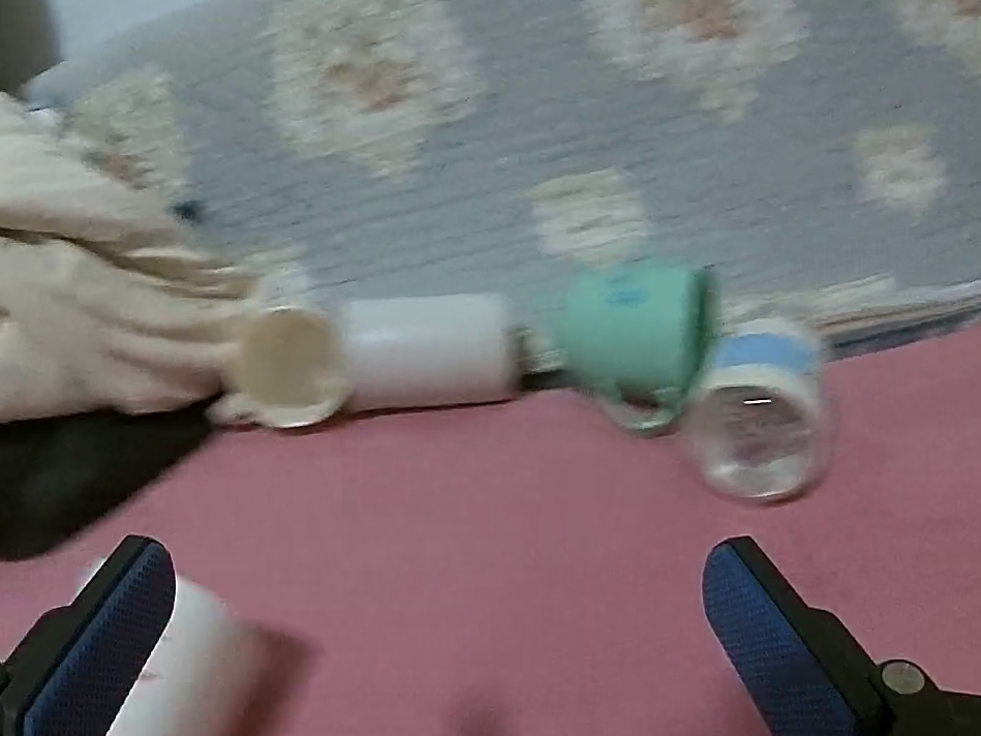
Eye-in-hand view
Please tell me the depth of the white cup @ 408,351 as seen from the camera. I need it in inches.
16.3
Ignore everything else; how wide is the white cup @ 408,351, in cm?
7.2
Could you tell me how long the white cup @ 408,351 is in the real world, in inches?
4.5
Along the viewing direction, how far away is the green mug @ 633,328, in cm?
37.2
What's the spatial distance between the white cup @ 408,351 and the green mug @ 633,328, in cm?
14.4
